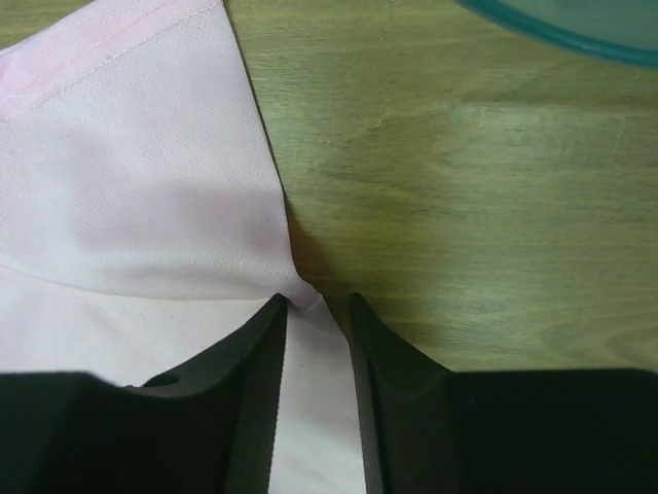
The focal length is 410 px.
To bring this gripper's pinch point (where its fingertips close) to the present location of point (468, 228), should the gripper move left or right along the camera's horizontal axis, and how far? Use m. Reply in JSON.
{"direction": "right", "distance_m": 0.052}

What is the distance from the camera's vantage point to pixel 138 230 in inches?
6.29

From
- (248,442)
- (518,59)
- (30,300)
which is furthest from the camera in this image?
(30,300)

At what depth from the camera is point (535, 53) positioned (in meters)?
0.120

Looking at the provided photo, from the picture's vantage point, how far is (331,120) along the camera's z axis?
0.136 m

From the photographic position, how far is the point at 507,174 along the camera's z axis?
0.131m

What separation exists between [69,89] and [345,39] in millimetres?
103

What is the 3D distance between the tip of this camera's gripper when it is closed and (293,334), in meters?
0.022

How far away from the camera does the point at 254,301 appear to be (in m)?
0.160

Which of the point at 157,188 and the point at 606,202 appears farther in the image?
the point at 157,188

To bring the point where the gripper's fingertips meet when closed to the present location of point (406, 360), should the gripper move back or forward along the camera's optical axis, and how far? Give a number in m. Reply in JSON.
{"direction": "back", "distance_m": 0.064}

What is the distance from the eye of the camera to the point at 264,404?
9.9cm

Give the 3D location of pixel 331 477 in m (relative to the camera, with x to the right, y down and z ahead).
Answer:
(0.000, 0.101, 0.179)

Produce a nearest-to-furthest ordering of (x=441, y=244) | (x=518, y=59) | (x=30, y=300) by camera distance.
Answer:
(x=518, y=59) → (x=441, y=244) → (x=30, y=300)

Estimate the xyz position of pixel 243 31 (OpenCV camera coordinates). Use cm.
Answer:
(-2.9, -7.1, 13.2)

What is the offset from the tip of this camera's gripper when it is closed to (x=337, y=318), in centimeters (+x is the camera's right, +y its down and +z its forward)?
(0.8, 0.7, 0.8)

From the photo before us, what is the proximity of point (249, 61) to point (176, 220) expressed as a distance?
64mm

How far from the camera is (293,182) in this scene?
14.4 centimetres

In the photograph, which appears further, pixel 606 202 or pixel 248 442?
pixel 606 202

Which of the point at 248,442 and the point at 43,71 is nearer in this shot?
the point at 248,442

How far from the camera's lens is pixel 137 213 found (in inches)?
6.21

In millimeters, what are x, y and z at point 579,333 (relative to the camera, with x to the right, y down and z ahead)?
(88, 30, 143)

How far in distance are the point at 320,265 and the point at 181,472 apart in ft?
0.330

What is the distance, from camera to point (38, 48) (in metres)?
0.145

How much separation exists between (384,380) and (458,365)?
9.3cm

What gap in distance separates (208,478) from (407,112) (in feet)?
0.373

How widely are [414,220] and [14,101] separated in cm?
15.6
